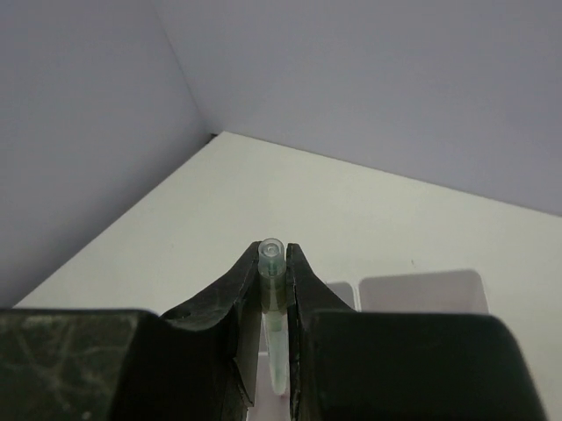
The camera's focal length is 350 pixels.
If I drew a straight line from the point at [147, 82] to the point at [42, 60], how long would it be? Use mm.
176 mm
If I drew a straight line from the point at [289, 67] to the point at [509, 266], how long would it be? Use mm.
401 mm
If I drew a straight line from the point at [126, 156] to the point at [3, 224], how long would it be? Use mm.
224 mm
The point at [509, 266] vs the point at [126, 156], which is nearer the lens?
The point at [509, 266]
